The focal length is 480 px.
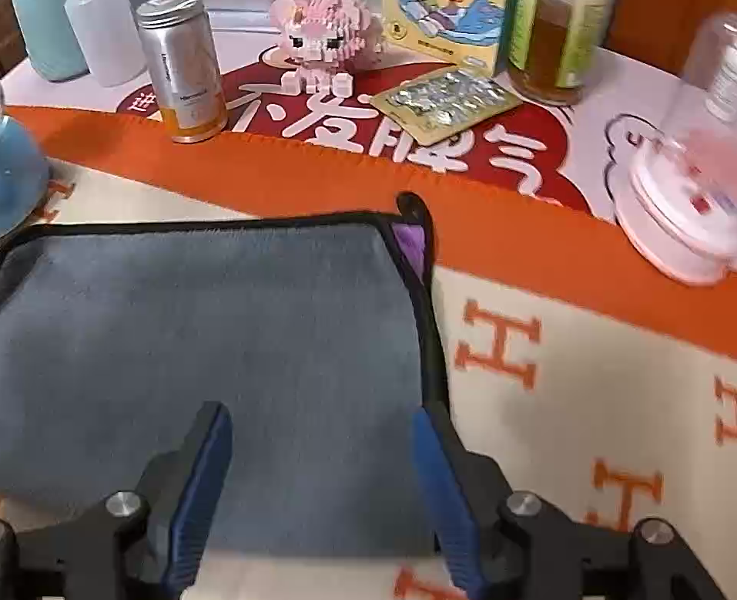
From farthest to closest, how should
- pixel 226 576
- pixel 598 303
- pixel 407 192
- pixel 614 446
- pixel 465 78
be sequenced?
pixel 465 78, pixel 407 192, pixel 598 303, pixel 614 446, pixel 226 576

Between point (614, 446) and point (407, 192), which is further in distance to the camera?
point (407, 192)

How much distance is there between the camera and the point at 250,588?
0.593 ft

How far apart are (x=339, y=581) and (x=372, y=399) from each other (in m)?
0.087

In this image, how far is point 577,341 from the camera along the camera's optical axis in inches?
9.82

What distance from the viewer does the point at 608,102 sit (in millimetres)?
378

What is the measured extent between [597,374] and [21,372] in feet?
1.076

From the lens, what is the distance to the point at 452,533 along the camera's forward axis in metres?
0.084

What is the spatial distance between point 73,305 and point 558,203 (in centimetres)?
32.3

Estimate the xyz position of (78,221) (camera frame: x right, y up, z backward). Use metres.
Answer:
(-0.208, 0.056, -0.290)

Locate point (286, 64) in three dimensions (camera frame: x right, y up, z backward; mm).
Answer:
(-73, 218, -393)

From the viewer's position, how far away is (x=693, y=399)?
22.8 centimetres

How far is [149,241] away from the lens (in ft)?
0.881

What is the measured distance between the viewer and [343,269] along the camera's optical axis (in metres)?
0.253

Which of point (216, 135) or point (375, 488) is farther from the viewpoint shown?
point (216, 135)

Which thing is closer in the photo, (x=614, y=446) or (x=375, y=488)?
(x=375, y=488)

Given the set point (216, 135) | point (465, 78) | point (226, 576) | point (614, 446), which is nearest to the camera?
point (226, 576)

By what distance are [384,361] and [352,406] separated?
0.028 metres

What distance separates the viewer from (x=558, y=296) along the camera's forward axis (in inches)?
10.41

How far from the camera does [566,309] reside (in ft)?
0.851

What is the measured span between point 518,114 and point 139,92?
34.6 cm

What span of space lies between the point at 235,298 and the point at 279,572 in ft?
0.471

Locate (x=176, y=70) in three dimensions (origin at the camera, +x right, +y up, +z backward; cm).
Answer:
(-13.0, 16.0, -28.0)
